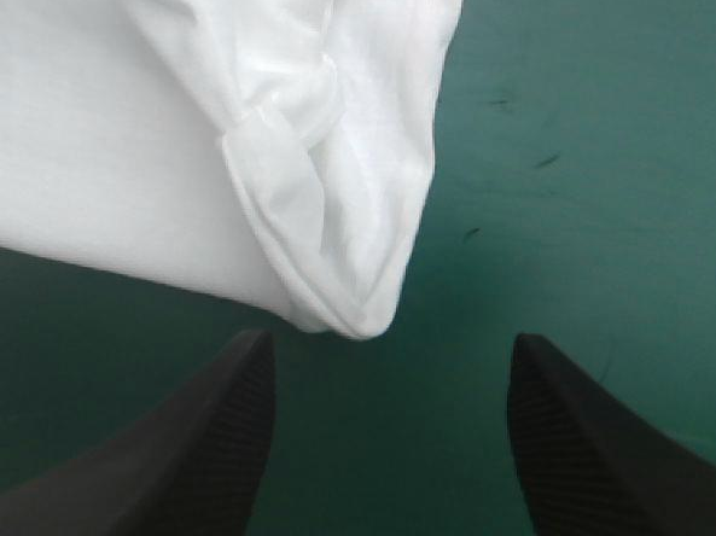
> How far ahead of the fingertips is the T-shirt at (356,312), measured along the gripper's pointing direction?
43 millimeters
